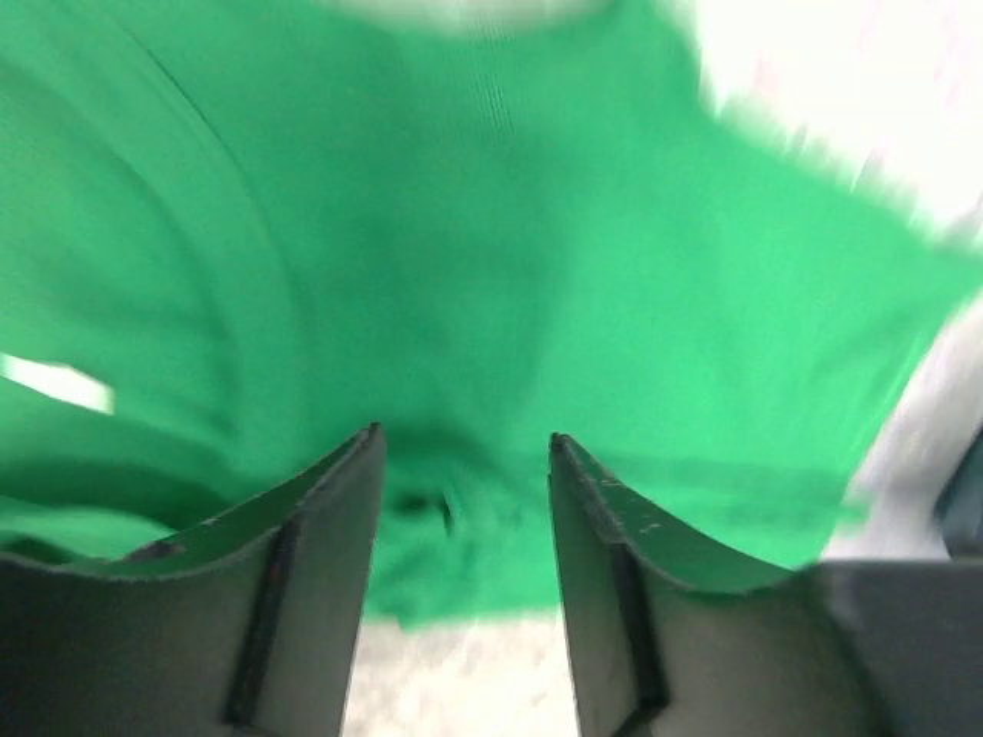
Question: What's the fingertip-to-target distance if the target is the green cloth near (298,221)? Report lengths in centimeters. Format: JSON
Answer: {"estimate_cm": 9.2}

